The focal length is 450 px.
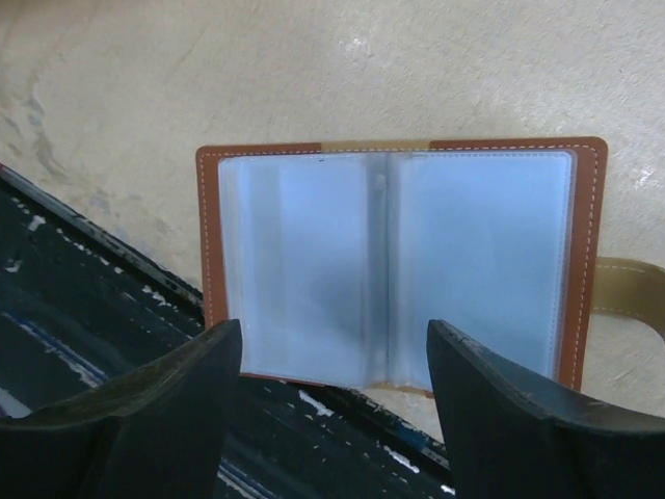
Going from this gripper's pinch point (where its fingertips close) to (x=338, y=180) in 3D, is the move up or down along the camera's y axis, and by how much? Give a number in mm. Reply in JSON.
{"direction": "up", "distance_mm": 54}

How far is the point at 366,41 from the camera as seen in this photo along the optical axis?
168 mm

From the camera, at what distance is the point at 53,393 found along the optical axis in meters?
0.246

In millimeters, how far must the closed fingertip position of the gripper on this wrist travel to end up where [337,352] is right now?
40

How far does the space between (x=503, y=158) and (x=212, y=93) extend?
12.0 cm

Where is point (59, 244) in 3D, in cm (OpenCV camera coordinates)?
(-13.8, -0.2, 22.8)

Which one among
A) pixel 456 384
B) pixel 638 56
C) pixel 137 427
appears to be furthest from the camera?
pixel 638 56

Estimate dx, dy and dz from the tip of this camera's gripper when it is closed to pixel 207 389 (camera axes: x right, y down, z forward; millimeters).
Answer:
(-30, 6, -38)

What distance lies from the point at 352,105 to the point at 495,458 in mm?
133

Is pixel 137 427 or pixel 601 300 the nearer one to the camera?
pixel 137 427

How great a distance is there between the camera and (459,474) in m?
0.109

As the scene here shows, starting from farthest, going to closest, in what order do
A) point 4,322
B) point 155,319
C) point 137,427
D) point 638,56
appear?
point 4,322, point 155,319, point 638,56, point 137,427

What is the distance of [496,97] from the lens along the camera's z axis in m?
0.160

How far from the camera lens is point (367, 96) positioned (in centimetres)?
17.3

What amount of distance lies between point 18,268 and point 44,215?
0.036 meters

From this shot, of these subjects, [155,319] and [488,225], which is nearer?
[488,225]

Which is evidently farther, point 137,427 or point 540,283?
point 540,283

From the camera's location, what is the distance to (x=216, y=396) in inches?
4.59

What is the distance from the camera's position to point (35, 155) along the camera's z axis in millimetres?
226

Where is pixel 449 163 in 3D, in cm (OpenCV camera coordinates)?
(4.1, -3.0, 16.0)

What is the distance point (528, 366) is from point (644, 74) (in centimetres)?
10.6

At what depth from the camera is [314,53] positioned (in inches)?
6.89

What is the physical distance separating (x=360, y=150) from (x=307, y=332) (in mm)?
77

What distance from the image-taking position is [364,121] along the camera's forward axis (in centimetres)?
17.5

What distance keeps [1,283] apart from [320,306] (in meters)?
0.186

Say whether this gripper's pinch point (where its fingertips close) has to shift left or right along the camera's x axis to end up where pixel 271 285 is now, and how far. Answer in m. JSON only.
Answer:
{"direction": "left", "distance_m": 0.025}

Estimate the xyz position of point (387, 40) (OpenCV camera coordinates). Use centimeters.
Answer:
(2.0, -7.7, 16.6)
